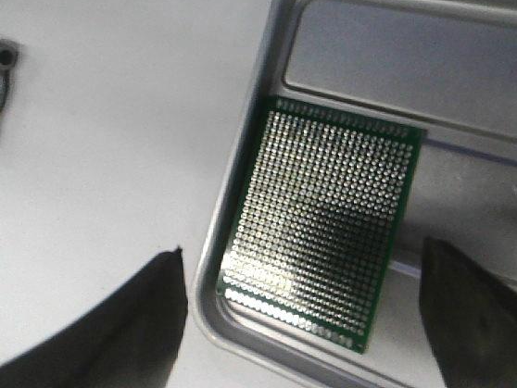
Relative to the gripper, the silver-grey metal tray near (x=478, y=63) is on the right.
The silver-grey metal tray has a depth from the camera of 0.158 m.
In the tool frame, the up-or-down offset from the tool line to the silver-grey metal tray is 0.045 m up.
